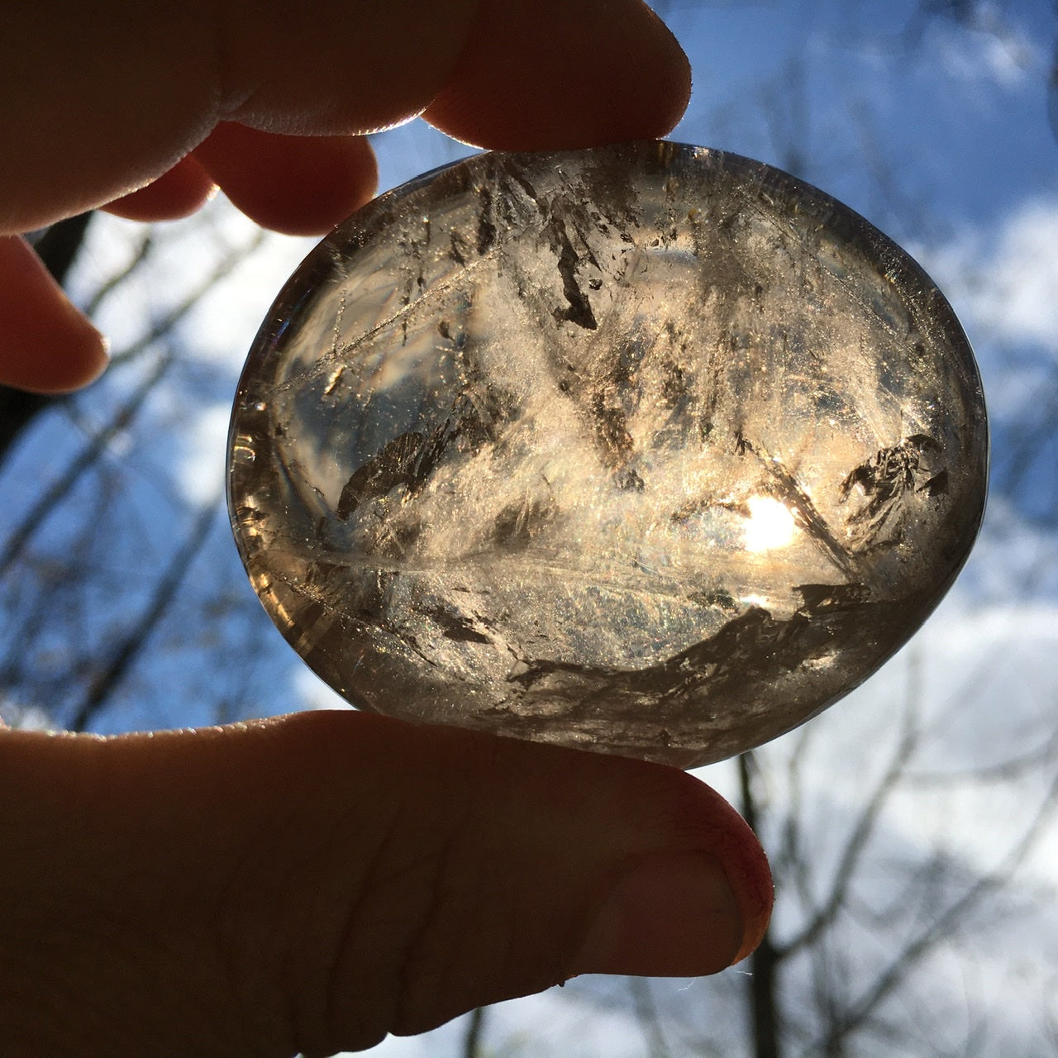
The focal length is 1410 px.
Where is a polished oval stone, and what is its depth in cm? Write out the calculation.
Pixel: (605, 450)
Endpoints: (230, 460), (986, 439)
Span in the image = √((986 - 230)² + (460 - 439)²) = 756 px
Actual span ≈ 6.1 cm
Depth = focal length × actual span / span in the image = 1410 × 6.1 / 756 = 11.4 cm
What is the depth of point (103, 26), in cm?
11.4
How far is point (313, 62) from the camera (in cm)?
12.6
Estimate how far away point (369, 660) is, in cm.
11.7
